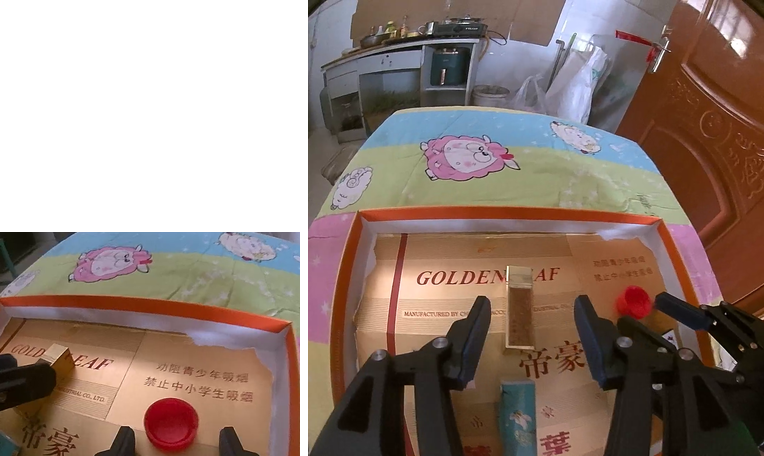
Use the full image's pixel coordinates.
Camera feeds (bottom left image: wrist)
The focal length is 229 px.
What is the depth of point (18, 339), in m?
0.191
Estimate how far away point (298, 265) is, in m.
0.269
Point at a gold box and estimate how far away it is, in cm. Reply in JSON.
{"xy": [59, 357], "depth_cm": 14.9}
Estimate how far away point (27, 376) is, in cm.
9.8
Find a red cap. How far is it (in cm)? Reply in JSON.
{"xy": [171, 423], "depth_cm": 13.2}
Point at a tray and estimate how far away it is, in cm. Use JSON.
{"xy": [292, 386], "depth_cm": 12.6}
